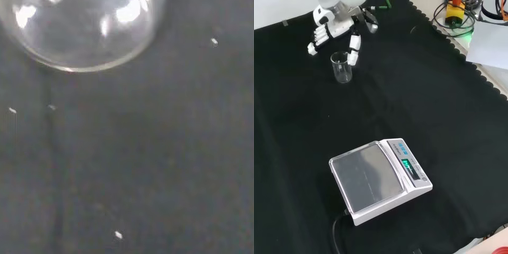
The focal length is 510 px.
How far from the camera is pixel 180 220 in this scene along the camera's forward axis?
0.544ft

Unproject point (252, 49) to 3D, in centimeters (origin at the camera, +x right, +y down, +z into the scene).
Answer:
(4.8, -3.0, 19.5)

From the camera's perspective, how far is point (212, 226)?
16.5 cm

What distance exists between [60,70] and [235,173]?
7.3cm

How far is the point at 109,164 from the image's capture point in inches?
6.86

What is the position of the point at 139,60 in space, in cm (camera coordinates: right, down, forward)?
(0.5, -2.5, 19.3)

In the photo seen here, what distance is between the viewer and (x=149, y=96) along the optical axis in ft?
0.610

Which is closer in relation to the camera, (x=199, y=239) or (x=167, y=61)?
(x=199, y=239)

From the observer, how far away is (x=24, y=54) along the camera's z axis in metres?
0.194

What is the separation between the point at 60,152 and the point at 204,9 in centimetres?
8.3

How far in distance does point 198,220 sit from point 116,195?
28 mm

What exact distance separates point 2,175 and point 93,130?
0.034m

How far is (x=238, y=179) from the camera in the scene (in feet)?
0.565

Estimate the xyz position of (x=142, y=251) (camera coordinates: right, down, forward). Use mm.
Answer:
(5, 39, 162)

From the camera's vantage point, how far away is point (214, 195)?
16.9 cm

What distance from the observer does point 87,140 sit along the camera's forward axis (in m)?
0.178

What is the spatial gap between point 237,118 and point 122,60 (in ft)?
0.156

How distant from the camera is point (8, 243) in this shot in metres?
0.163

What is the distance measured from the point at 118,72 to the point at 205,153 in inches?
1.75

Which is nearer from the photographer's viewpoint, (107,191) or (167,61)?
(107,191)
